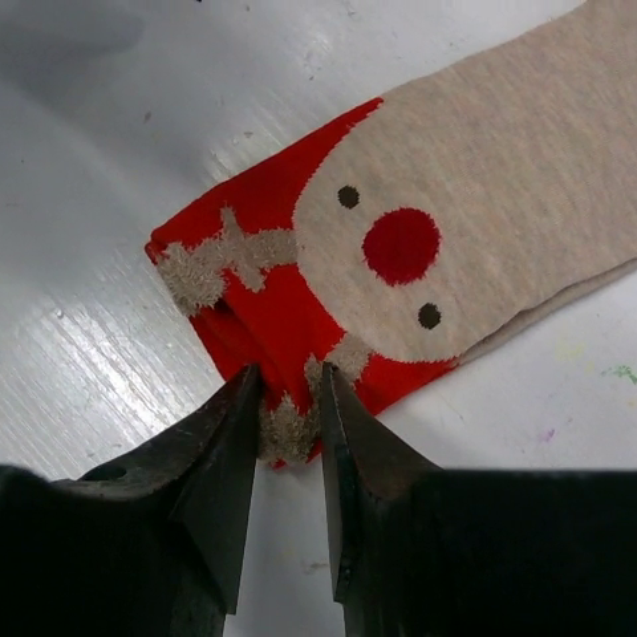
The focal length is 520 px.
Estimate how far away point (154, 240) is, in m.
0.143
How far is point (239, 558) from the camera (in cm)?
12.1
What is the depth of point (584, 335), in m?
0.155
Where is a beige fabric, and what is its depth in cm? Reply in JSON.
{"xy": [558, 153], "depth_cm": 16.1}
